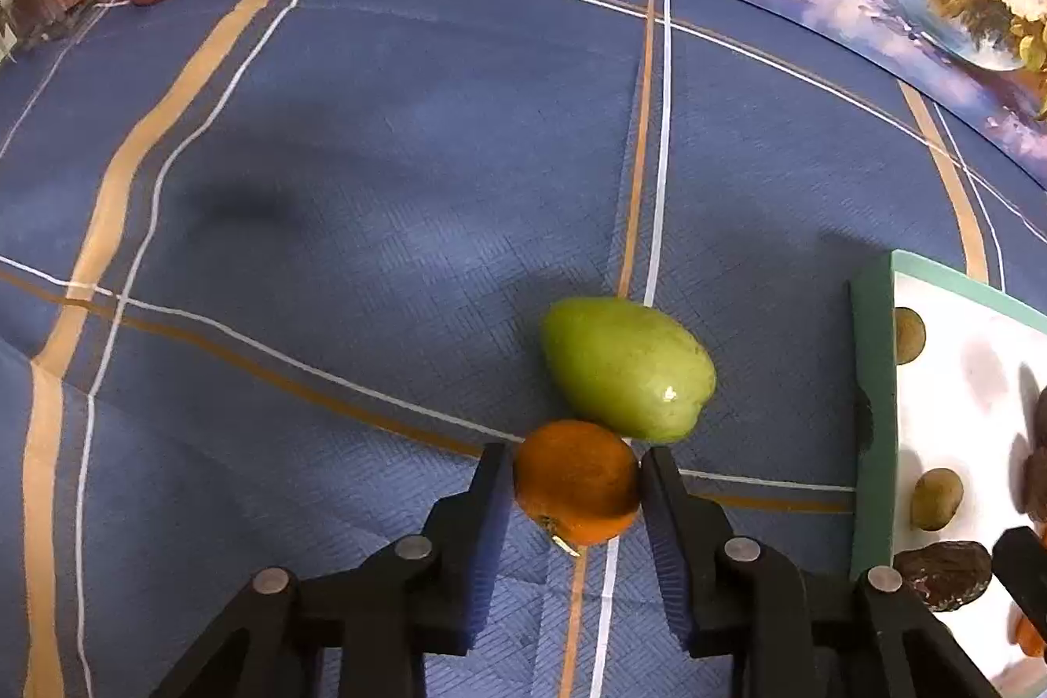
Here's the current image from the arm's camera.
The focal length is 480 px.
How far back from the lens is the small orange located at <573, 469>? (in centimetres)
about 11.5 cm
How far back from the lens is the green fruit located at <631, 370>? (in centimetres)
about 12.4 cm
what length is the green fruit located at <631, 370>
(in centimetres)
about 5.0 cm
